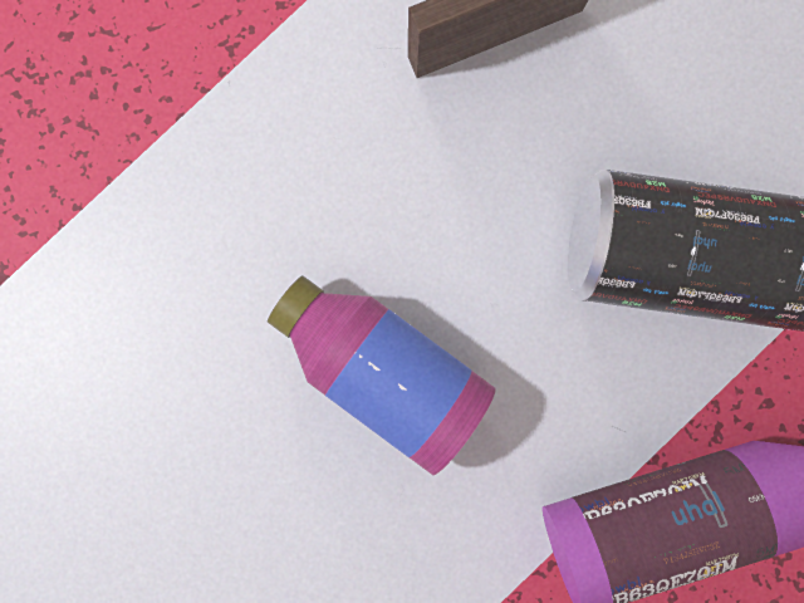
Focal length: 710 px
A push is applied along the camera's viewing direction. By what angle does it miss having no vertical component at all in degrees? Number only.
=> 88
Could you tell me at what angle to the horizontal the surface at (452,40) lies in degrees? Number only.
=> 90
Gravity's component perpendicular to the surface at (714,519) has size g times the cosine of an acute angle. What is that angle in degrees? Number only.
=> 15
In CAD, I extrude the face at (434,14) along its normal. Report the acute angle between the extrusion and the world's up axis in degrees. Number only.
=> 0
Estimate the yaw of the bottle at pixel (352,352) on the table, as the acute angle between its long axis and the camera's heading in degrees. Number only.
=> 54
